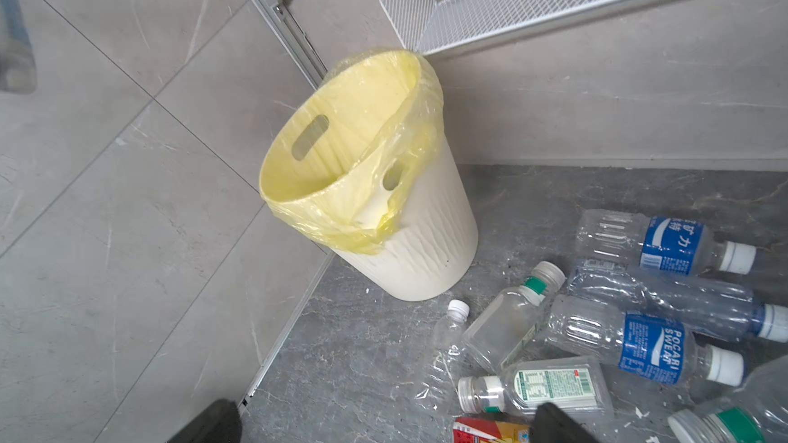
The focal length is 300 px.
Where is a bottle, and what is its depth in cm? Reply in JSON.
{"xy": [664, 243], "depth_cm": 35.0}
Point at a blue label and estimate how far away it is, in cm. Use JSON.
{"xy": [652, 355], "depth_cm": 30.7}
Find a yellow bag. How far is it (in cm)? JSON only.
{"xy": [345, 142], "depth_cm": 54.9}
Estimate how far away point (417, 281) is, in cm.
48.9
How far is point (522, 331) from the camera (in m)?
0.394
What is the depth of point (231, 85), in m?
0.589
